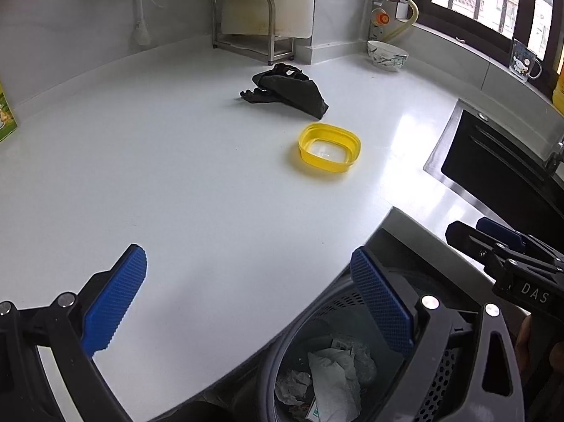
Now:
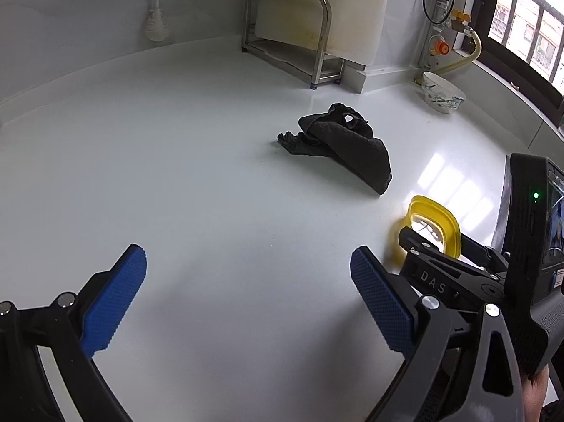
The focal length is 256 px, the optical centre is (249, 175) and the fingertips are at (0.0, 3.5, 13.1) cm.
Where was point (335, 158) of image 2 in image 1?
[284, 101]
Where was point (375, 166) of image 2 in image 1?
[310, 97]
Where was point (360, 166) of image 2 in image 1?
[300, 100]
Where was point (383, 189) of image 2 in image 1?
[320, 115]
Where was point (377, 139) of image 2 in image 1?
[309, 80]
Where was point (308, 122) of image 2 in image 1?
[258, 78]
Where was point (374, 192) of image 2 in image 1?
[314, 118]
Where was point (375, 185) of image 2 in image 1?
[314, 114]
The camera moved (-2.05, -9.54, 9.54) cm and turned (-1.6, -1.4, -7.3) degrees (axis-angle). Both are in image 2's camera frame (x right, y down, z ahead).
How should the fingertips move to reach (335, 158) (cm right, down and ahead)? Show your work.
In image 1: (284, 101)
Lens distortion: small
Corrected for the turn = (284, 101) rotated by (1.6, 1.4, 7.3) degrees = (300, 98)
Disparity in y = 98 - 158 = -60 px
Pixels from centre = 98 - 175 = -77 px
Depth = (focal length * move down - pixels from centre * move ahead) / disparity = (256 * (-9.54) - (-77) * 9.54) / (-60) = (-2442.24 - (-734.58)) / (-60) = -1707.66 / (-60) = 28.5 cm
Right of the camera ≈ 10.0 cm
Down from the camera ≈ -2.0 cm
From the fingertips = (right, down, depth) - fingertips = (10.0, -2.0, 28.5) - (0.0, 3.5, 13.1) = (10.0, -5.5, 15.4) cm
Is that point where the fingertips would close? no
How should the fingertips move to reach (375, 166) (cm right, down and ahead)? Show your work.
In image 1: (310, 97)
Lens distortion: too large to triangulate
Estimated depth ≈ 23.7 cm
Right of the camera ≈ 12.8 cm
Down from the camera ≈ -1.0 cm
From the fingertips = (right, down, depth) - fingertips = (12.8, -1.0, 23.7) - (0.0, 3.5, 13.1) = (12.8, -4.5, 10.6) cm
Is that point where the fingertips would close? no
